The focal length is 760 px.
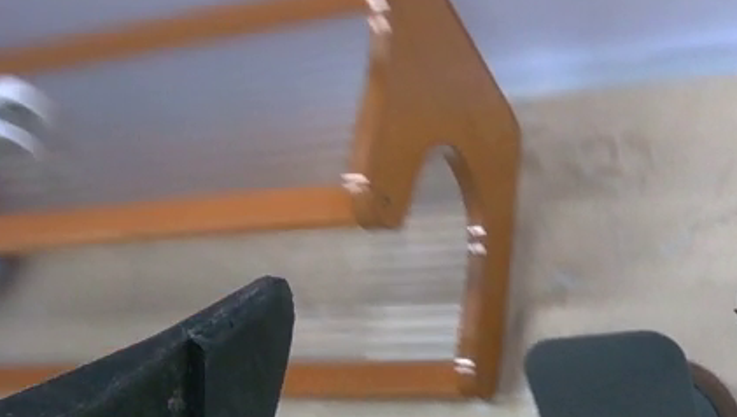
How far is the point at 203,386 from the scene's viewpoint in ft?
0.375

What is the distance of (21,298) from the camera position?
2.176 ft

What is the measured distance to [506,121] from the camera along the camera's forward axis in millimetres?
477

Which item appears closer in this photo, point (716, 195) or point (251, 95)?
point (716, 195)

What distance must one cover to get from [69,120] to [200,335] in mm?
404

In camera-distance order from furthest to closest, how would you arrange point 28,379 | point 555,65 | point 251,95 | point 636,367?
point 28,379, point 555,65, point 251,95, point 636,367

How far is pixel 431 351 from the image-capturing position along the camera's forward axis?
46.2 cm

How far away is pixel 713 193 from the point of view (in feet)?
1.381

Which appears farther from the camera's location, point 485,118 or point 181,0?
point 181,0

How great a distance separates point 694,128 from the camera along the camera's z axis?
44.7 centimetres

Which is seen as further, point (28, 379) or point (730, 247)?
point (28, 379)

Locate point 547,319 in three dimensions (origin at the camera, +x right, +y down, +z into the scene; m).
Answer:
(0.105, 0.065, 0.437)

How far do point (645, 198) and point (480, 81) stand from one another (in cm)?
12.2

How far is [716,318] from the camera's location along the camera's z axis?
1.272ft

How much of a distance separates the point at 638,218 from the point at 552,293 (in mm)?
69

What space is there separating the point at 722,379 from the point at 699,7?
0.233 metres

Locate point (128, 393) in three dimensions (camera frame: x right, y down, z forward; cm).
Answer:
(-2.7, 2.2, 9.7)

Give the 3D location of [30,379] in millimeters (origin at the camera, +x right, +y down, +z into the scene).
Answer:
(-233, 121, 592)

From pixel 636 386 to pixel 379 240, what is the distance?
0.837ft

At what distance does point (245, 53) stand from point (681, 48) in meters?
0.278

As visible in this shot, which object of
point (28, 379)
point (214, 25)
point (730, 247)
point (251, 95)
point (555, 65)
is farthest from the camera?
point (28, 379)

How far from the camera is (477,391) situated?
40.8 cm

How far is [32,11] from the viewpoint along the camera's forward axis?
0.537 meters
